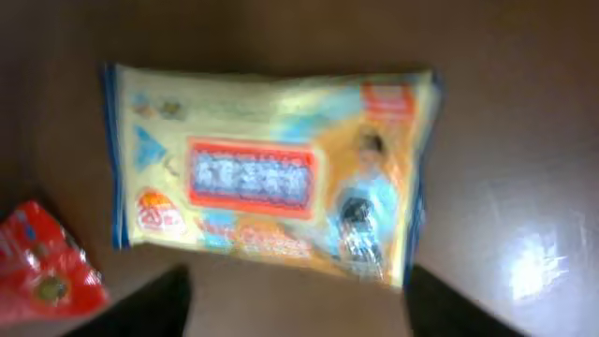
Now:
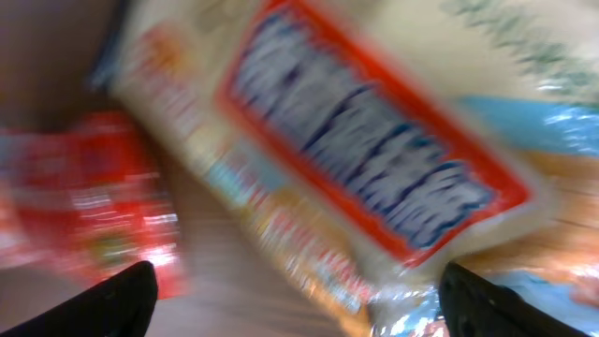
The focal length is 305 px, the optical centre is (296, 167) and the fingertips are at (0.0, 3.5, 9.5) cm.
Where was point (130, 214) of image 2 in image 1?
[56, 262]
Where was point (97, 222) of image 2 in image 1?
[36, 273]
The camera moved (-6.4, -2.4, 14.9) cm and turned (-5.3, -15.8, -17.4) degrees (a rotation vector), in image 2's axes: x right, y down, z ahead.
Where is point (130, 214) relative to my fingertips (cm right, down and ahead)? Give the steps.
Same point in image 1: (56, 262)
Lens distortion: small
Without the rotation = (56, 262) rotated by (5.3, 15.8, 17.4) degrees = (162, 168)
Parallax in y = 168 - 214 = -46 px
Pixels from centre = 168 - 167 = 1 px
Depth = (focal length * move down - pixels from centre * move ahead) / parallax = (305 * (-2.4) - 1 * 14.9) / (-46) = (-732 - 14.9) / (-46) = -746.9 / (-46) = 16.2 cm
Right of the camera = (x - centre x) * depth / focal length = (130 - 296) * 16.2 / 305 = -8.8 cm
Down from the camera = (y - centre y) * depth / focal length = (214 - 167) * 16.2 / 305 = 2.5 cm
From the fingertips = (right, down, depth) - fingertips = (-8.8, 2.5, 16.2) - (0.0, 3.5, 9.5) = (-8.8, -1.0, 6.7) cm
Between the fingers? no
